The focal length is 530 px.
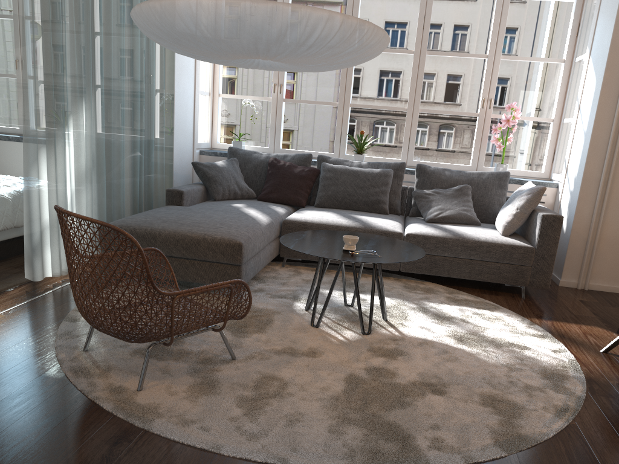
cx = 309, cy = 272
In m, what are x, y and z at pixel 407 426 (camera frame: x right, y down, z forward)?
(0.38, 0.60, 2.09)

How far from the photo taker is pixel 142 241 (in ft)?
11.0

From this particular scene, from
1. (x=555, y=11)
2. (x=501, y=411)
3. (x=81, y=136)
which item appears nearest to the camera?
(x=501, y=411)

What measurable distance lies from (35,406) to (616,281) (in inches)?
170

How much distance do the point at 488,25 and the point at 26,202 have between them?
5819 cm

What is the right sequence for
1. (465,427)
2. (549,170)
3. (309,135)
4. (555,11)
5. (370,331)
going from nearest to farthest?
(465,427) < (370,331) < (549,170) < (555,11) < (309,135)

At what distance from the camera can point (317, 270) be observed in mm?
3188

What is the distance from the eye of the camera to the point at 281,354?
2.65 meters

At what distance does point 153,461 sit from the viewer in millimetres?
1764

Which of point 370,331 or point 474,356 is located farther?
point 370,331

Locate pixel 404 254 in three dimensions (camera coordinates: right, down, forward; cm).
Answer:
(53, -10, 297)

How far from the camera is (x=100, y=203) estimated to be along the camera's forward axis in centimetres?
374

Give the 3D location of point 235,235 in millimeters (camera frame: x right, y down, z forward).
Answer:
(-466, -228, 3366)

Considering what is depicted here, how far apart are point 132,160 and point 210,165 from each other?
2.58 feet

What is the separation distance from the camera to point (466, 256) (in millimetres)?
4008

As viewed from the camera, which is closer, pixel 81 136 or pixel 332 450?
pixel 332 450

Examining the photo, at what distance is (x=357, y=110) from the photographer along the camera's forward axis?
59265 millimetres

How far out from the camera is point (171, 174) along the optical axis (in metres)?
4.84

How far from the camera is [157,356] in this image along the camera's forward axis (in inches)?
99.6

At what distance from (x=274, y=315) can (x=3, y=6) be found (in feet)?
6.98

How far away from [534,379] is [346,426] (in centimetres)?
111

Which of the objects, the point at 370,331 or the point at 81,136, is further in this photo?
the point at 81,136

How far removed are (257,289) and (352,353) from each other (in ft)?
3.72
